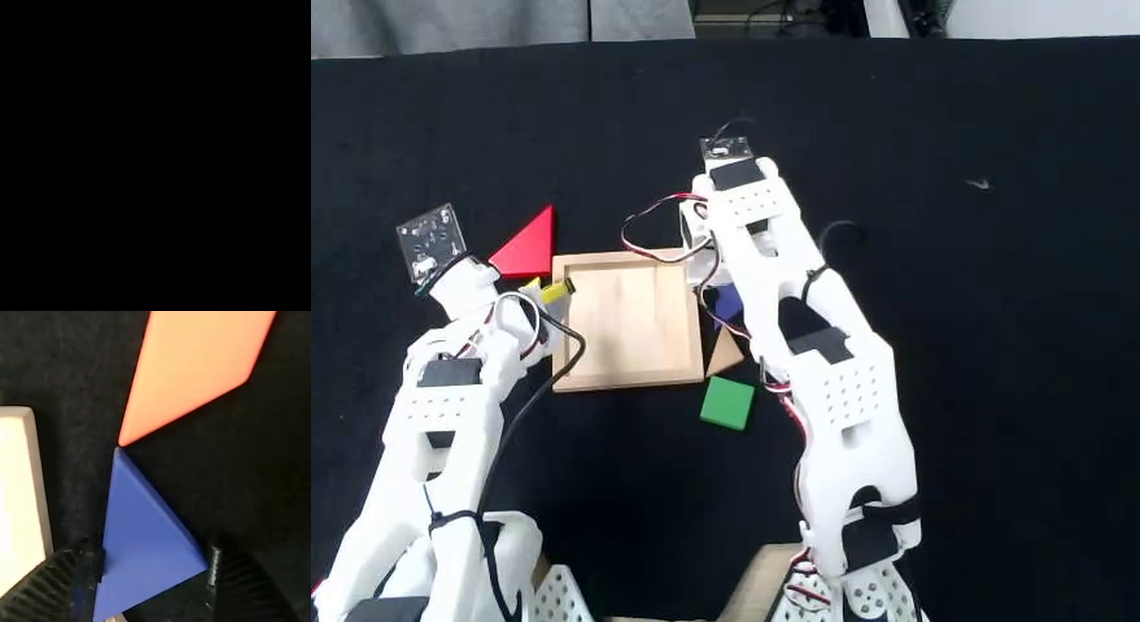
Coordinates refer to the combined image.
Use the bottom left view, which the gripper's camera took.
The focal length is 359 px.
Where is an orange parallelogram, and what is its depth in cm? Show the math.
Position in the image: (199, 365)
Edge pixels: (137, 362), (236, 387)
Apparent size = √((236 - 137)² + (387 - 362)²) = 102 px
Real size ≈ 2.7 cm
Depth = focal length · real size / apparent size = 359 · 2.7 / 102 = 9.5 cm
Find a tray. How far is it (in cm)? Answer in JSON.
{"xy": [37, 484], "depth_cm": 11.4}
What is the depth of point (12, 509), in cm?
11.8
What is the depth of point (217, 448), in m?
0.11
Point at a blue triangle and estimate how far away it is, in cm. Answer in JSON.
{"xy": [144, 536], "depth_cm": 12.1}
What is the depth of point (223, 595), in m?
0.10
